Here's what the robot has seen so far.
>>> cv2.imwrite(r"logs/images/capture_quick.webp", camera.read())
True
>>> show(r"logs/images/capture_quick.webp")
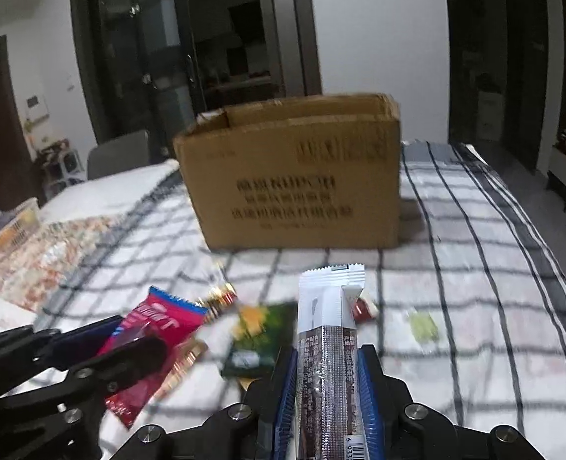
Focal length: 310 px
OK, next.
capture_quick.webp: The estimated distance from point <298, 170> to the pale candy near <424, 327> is 7 in.
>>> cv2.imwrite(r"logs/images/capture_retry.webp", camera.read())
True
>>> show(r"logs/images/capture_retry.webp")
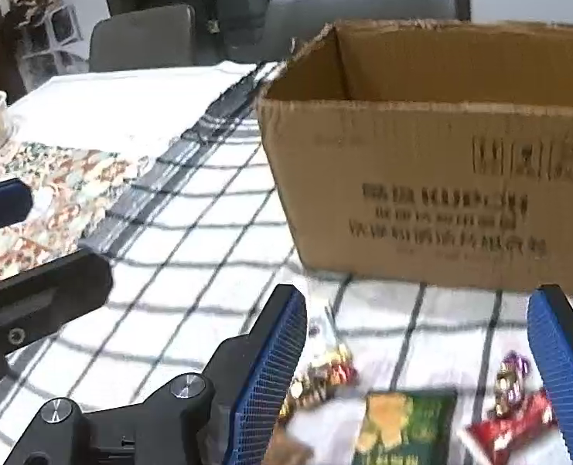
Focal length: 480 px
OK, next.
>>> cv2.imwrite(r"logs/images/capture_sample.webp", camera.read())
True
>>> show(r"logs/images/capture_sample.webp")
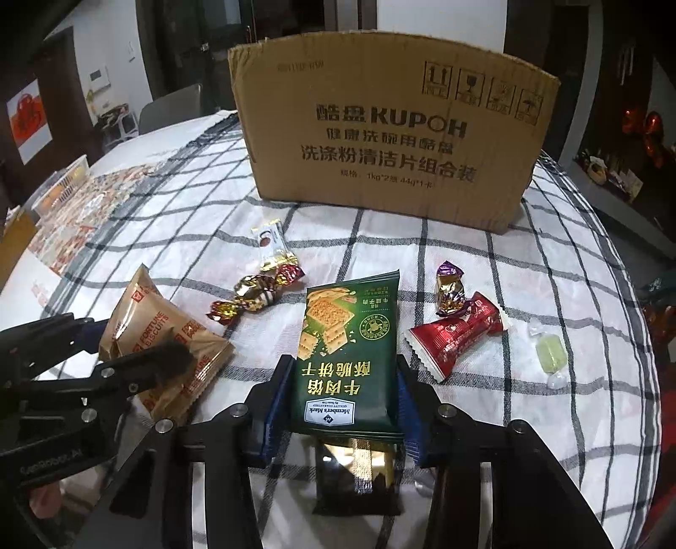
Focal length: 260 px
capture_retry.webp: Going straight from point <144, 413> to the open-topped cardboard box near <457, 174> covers 9 in.
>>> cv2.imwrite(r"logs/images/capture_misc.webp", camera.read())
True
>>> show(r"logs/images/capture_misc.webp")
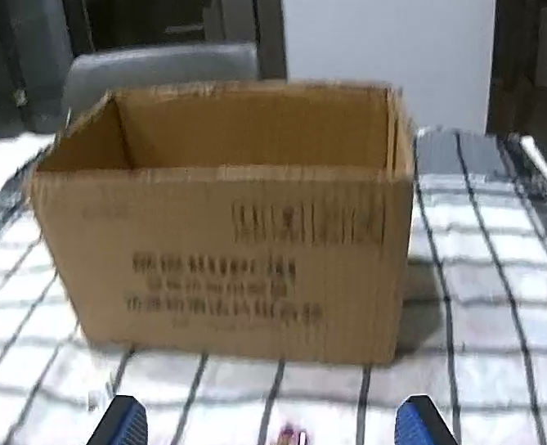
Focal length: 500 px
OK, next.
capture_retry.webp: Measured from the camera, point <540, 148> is 9 in away.
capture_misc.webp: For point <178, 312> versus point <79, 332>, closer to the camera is point <178, 312>.
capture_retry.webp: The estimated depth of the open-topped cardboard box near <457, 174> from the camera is 10 in.
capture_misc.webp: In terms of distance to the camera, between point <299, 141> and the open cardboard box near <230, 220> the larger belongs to point <299, 141>.
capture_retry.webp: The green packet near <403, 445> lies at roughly 9 in from the camera.
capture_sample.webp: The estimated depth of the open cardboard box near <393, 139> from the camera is 6 in.
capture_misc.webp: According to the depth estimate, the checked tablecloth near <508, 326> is 14 in from the camera.
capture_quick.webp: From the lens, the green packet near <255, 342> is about 9 in away.
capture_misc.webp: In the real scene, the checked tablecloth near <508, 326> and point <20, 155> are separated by 29 in, point to point.
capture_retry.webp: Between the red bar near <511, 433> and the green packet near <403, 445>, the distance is 2 in.
